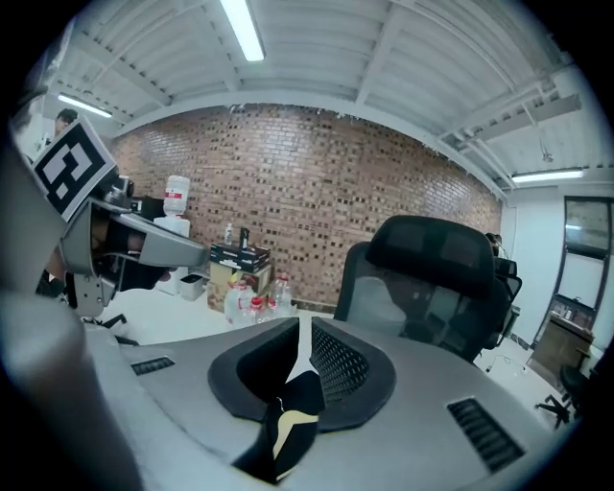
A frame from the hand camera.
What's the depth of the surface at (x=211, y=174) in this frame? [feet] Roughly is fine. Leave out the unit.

6

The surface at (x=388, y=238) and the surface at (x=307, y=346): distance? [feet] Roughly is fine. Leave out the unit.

5

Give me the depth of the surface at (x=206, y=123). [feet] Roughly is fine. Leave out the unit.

6

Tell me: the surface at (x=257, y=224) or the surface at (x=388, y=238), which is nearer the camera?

surface at (x=388, y=238)

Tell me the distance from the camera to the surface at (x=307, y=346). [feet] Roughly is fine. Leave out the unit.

4

